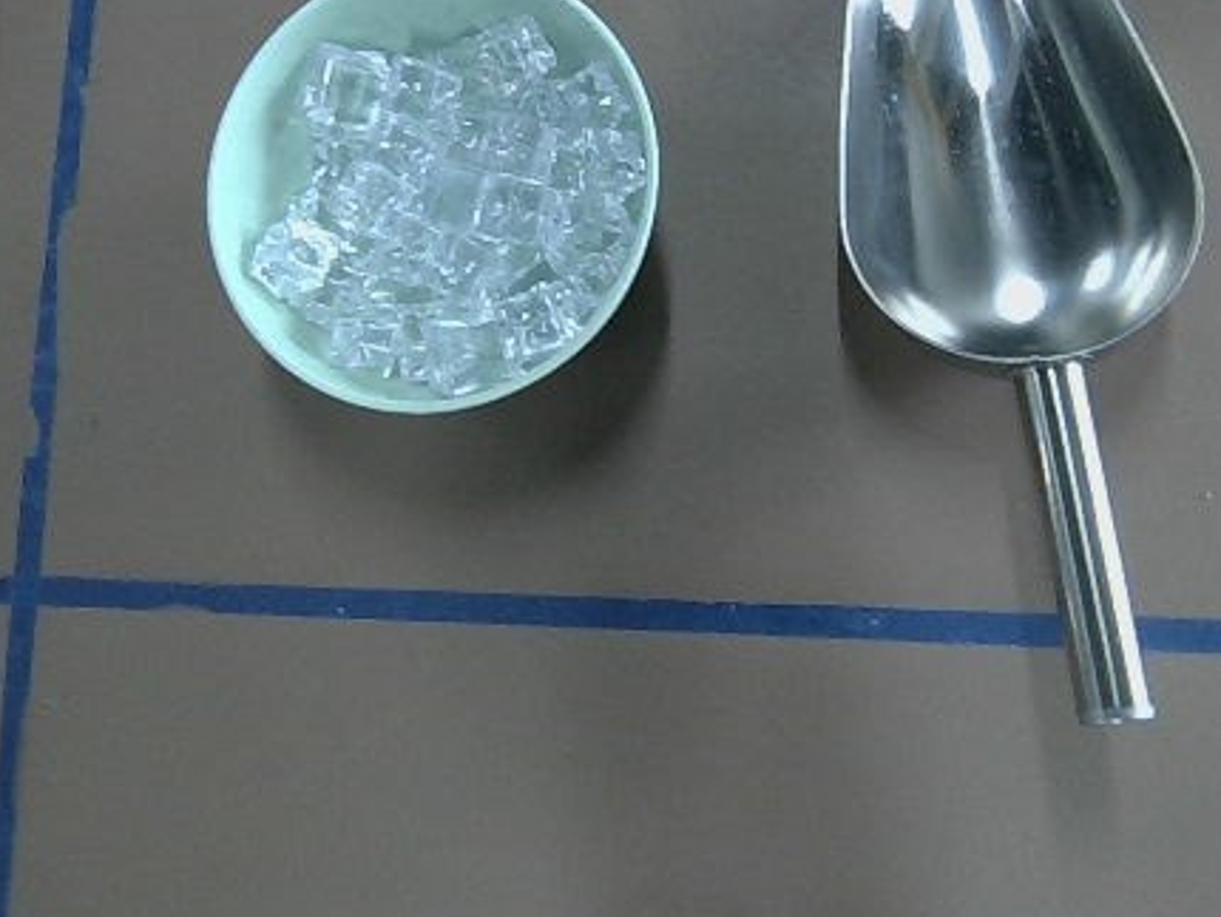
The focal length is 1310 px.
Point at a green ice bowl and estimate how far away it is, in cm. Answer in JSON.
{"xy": [415, 1], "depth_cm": 39.8}
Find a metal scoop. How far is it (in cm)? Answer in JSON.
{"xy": [1023, 191], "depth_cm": 38.1}
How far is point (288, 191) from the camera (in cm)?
40.7
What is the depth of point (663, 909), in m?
0.395
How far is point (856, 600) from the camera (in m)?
0.398
